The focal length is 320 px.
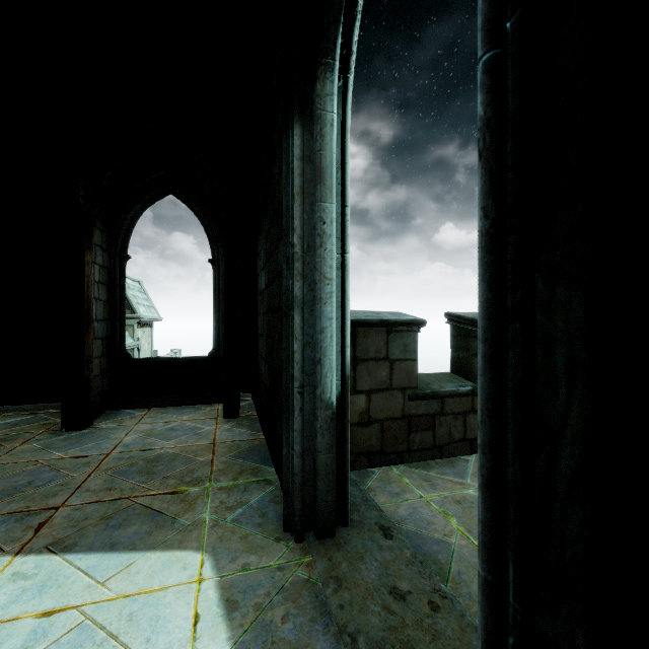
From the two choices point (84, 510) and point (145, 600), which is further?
point (84, 510)

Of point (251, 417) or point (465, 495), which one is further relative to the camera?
point (251, 417)

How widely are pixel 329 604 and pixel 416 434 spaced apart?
2210 millimetres

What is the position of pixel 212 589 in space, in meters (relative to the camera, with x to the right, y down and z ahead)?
(-0.66, 1.57, 1.92)

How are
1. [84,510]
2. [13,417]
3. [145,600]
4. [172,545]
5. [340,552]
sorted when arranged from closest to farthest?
1. [145,600]
2. [340,552]
3. [172,545]
4. [84,510]
5. [13,417]

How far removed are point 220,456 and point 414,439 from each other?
7.45 feet

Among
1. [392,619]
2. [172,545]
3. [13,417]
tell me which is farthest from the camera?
[13,417]

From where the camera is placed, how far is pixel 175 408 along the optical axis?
20.0 feet

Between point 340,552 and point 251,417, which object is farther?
point 251,417

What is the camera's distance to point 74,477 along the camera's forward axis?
10.9 ft

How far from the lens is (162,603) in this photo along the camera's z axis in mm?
1821

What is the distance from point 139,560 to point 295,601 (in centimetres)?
111

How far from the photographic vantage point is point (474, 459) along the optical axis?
148 inches

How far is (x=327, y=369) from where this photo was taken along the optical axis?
2.29 meters

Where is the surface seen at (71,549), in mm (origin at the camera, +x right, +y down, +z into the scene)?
(-1765, 1567, 2264)

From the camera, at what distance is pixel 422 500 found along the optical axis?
114 inches

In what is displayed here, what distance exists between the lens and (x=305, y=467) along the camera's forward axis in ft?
7.73

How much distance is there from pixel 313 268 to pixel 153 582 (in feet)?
7.31

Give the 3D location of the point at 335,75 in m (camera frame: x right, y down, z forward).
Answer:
(0.07, -1.75, 2.28)

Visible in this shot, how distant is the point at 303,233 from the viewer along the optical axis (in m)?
2.34

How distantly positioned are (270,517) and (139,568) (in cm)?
93

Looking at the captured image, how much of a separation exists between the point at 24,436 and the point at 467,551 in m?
5.67

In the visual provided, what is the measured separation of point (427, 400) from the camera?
12.1 feet
